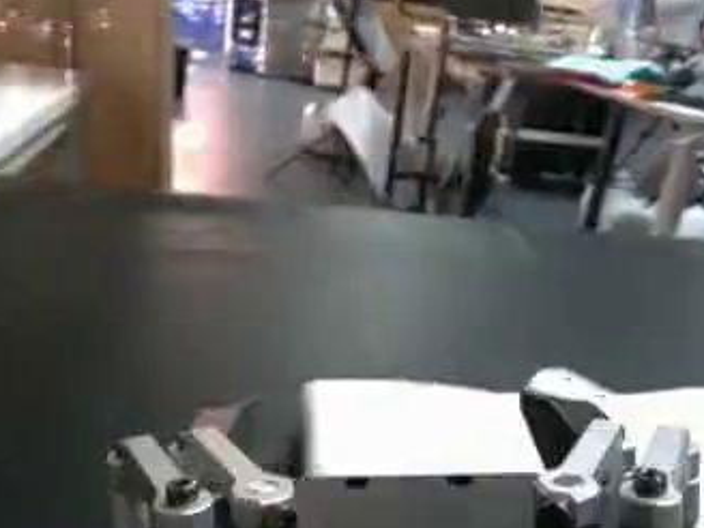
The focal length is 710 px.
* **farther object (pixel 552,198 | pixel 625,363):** Pixel 552,198
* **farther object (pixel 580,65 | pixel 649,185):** Pixel 649,185
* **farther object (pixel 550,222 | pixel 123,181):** Pixel 550,222
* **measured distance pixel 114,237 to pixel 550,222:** 320 cm
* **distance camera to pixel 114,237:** 51 cm
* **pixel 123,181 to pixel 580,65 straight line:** 151 cm
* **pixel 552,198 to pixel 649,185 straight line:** 74 cm
